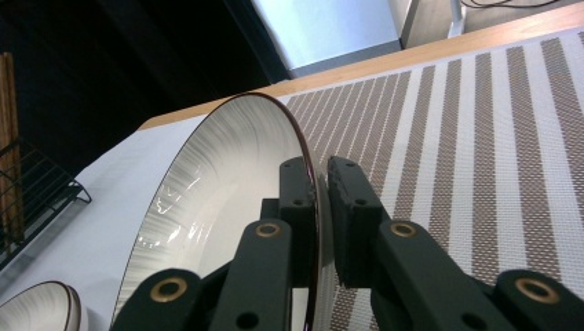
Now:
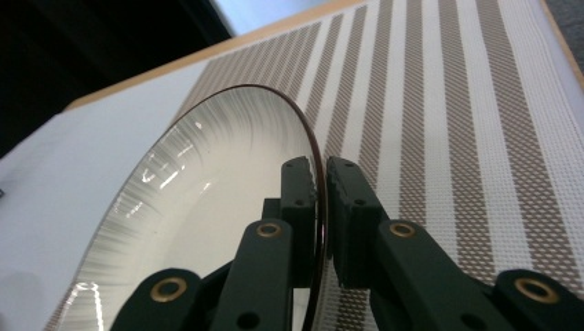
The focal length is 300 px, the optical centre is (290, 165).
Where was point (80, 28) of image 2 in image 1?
[155, 52]
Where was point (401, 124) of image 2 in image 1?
[517, 190]
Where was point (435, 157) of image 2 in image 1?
[566, 232]
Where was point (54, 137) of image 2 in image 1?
[135, 152]
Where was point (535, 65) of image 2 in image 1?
out of view
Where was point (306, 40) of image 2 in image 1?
[396, 90]
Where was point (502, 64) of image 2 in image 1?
out of view
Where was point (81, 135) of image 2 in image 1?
[163, 154]
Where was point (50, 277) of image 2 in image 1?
hidden
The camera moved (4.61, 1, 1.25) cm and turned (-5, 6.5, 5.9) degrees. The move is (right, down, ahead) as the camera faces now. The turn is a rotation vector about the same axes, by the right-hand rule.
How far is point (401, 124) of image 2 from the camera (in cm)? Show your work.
In image 1: (517, 190)
Lens distortion: small
With the camera's turn undone = (517, 190) rotated by (5, -6.5, -5.9) degrees = (467, 143)
Shift in x = 467 - 401 = 66 px
Pixels from centre = 467 - 290 = 177 px
Depth = (focal length × move right - pixels from centre × move ahead) / shift = (300 × 4.61 - 177 × 1.25) / 66 = (1383 - 221.25) / 66 = 1161.75 / 66 = 17.6 cm
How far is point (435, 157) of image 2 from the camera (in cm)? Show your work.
In image 1: (566, 232)
Lens distortion: small
With the camera's turn undone = (566, 232) rotated by (5, -6.5, -5.9) degrees = (510, 176)
Shift in x = 510 - 435 = 75 px
Pixels from centre = 510 - 290 = 220 px
Depth = (focal length × move right - pixels from centre × move ahead) / shift = (300 × 4.61 - 220 × 1.25) / 75 = (1383 - 275) / 75 = 1108 / 75 = 14.8 cm
